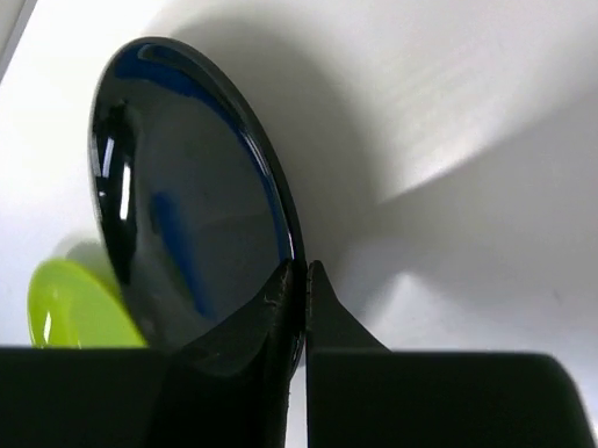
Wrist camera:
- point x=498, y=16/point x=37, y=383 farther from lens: point x=498, y=16
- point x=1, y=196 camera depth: 33.5cm
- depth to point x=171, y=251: 21.4cm
